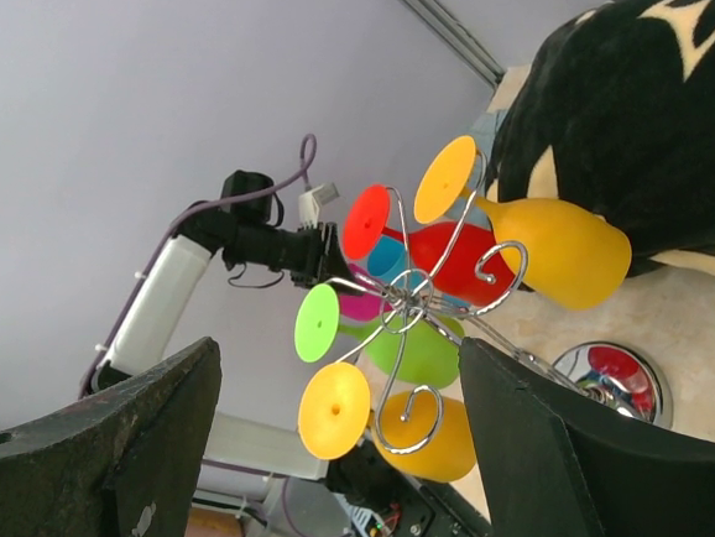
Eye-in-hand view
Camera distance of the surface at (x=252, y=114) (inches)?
Around 32.3 inches
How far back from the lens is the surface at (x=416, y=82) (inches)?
Around 37.2 inches
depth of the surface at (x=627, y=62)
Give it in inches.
Around 18.1 inches
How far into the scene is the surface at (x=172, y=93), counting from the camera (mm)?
Around 760 millimetres
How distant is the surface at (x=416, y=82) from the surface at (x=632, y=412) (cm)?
Around 69.8 centimetres
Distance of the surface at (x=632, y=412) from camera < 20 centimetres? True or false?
False
